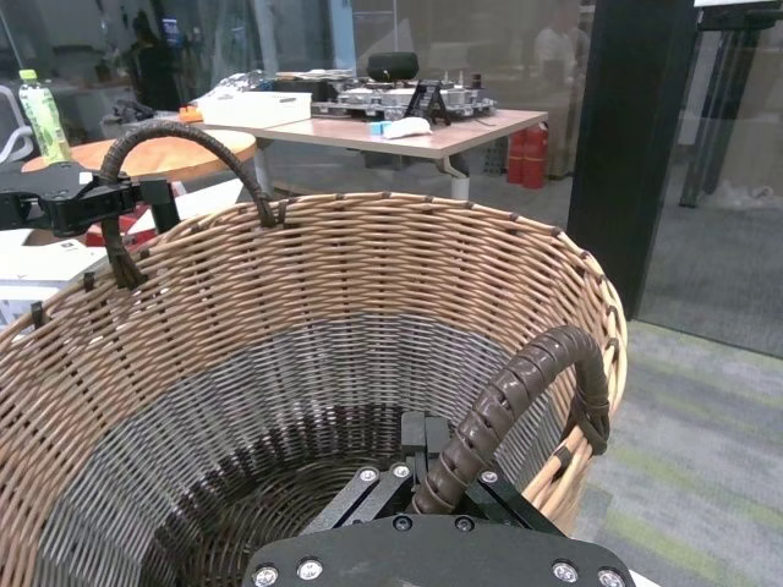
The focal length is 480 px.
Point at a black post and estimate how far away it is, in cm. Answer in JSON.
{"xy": [642, 37], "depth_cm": 140.2}
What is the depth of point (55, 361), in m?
0.316
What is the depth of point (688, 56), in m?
1.361
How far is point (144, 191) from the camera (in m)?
0.345
